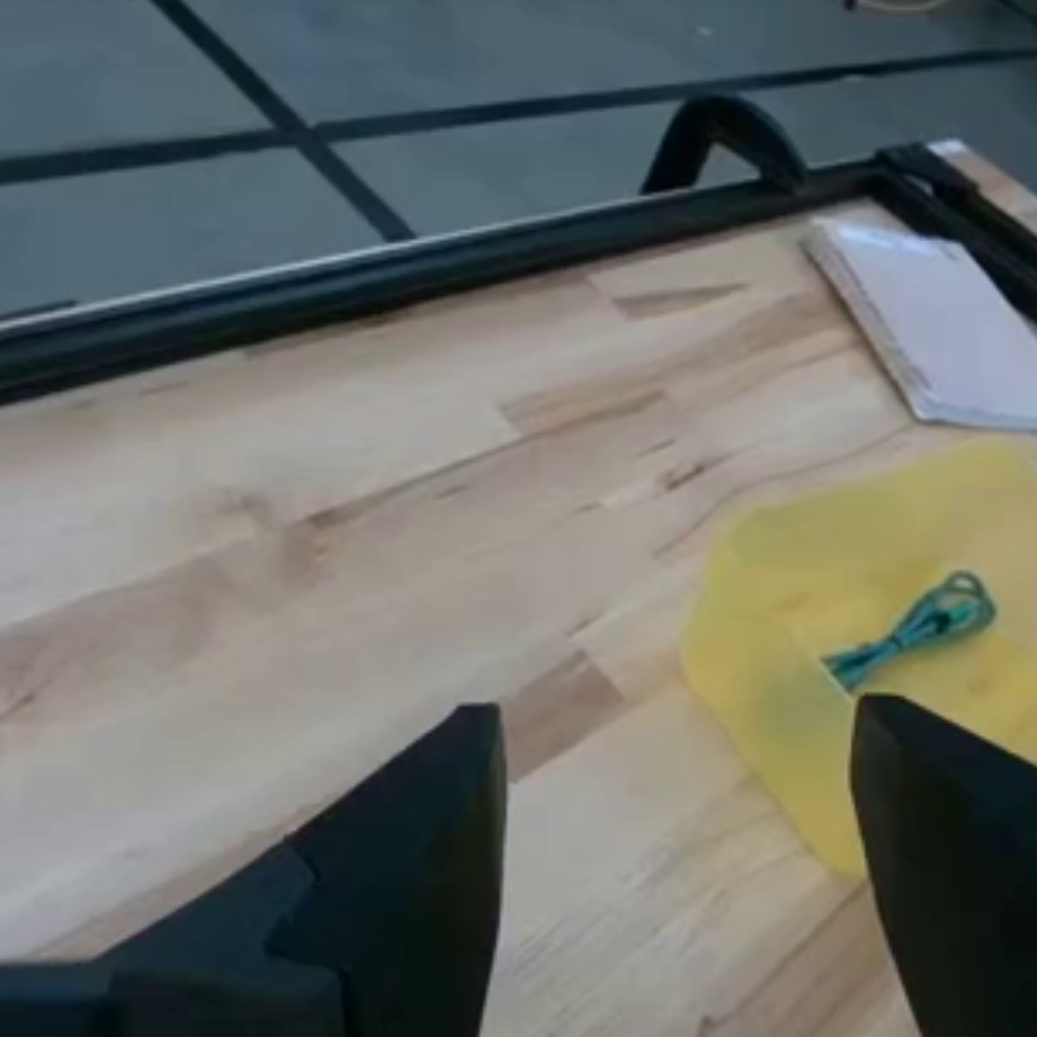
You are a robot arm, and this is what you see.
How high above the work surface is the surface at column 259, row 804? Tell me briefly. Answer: Its height is 0.0 cm.
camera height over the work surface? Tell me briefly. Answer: It's 31.4 cm up.
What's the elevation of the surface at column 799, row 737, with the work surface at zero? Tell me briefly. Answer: It's 3.7 cm up.
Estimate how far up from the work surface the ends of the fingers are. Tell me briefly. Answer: The drop is 22.9 cm.
